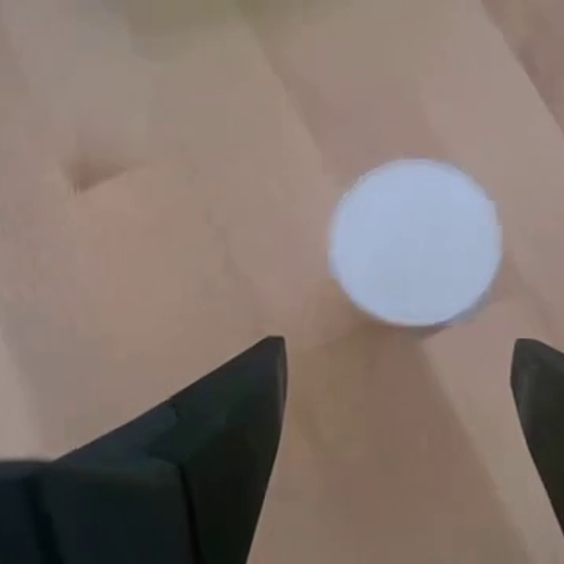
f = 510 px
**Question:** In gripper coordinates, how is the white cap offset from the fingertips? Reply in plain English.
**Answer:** 0.008 m right, 0.018 m up and 0.046 m forward to get there.

